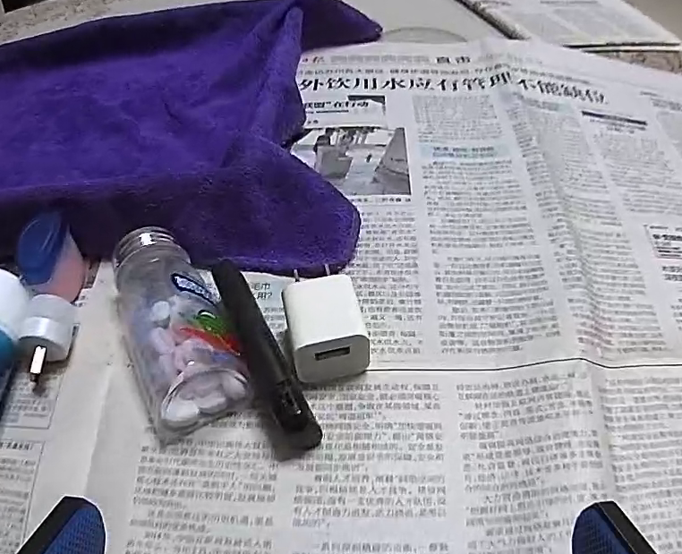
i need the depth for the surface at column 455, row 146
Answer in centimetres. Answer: 29.4cm
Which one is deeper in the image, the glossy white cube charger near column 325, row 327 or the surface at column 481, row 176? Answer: the surface at column 481, row 176
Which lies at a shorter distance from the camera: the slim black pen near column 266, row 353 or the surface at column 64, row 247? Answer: the slim black pen near column 266, row 353
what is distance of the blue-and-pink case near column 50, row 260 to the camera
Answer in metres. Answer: 0.211m
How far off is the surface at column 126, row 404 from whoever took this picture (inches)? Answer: 7.8in
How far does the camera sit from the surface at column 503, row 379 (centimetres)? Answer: 20.0cm
